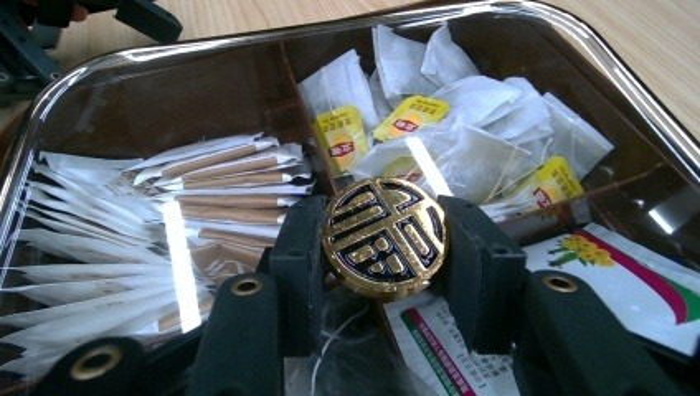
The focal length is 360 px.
The surface at (553, 83) is how far from the surface at (667, 99)?
Options: 12.6 centimetres | 5.9 centimetres
12.6 centimetres
I need the actual distance from the surface at (113, 281) to the surface at (109, 261), not the on-screen one.
1.0 centimetres
Depth reading at the surface at (294, 117)?
Options: 20.4 centimetres | 10.6 centimetres | 5.5 centimetres | 39.3 centimetres
20.4 centimetres
If I'm looking through this camera, how far away is the surface at (667, 99)?
Options: 103.1 centimetres | 49.4 centimetres | 23.7 centimetres
23.7 centimetres
Quick sanity check: the surface at (553, 83) more than 7.6 centimetres out from the camera?
Options: Yes | No
Yes
